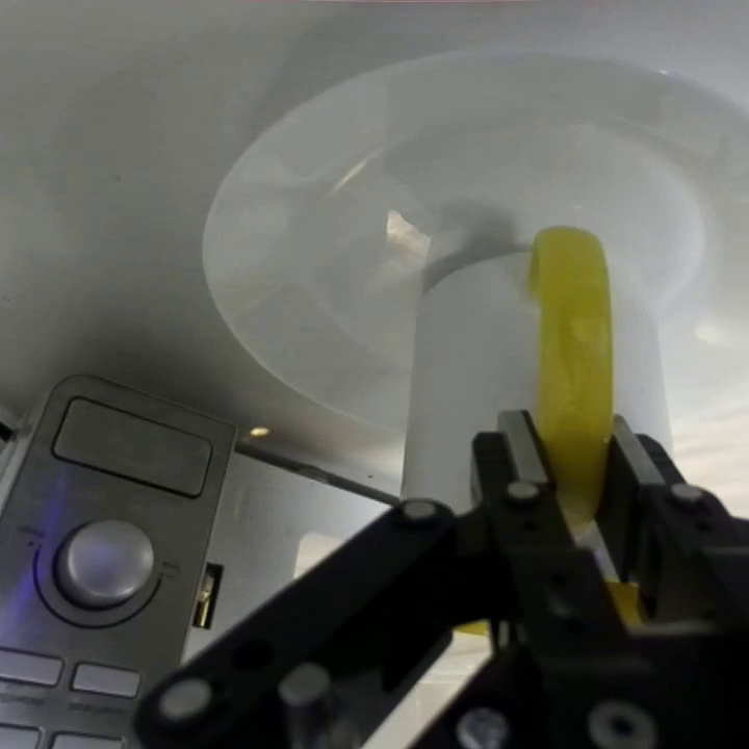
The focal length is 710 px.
> If this photo were rotated a quarter turn anticlockwise, which part would the yellow handle end up in, bottom or top?
top
> If a hook dragged the yellow handle horizontally until it reached the nearer side edge of the picture, would it move left or right?
right
